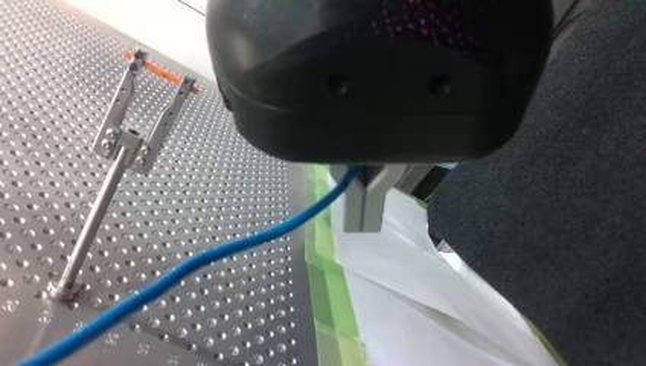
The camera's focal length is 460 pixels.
Operator: Is it point (x=44, y=229) or the orange-tipped clip at (x=130, y=139) that's farther from the camera?
A. point (x=44, y=229) B. the orange-tipped clip at (x=130, y=139)
Robot: A. point (x=44, y=229)
Operator: Report the depth value at point (x=186, y=166).
A. 15.4 cm B. 8.2 cm C. 53.4 cm D. 28.7 cm
Robot: C. 53.4 cm
Operator: What depth would a depth sensor at the camera report for point (x=290, y=241)?
A. 24.1 cm B. 52.1 cm
Robot: B. 52.1 cm
Operator: Tell me the distance between the camera and point (x=579, y=63).
A. 78.8 cm B. 303.6 cm C. 596.1 cm D. 154.6 cm
Robot: A. 78.8 cm
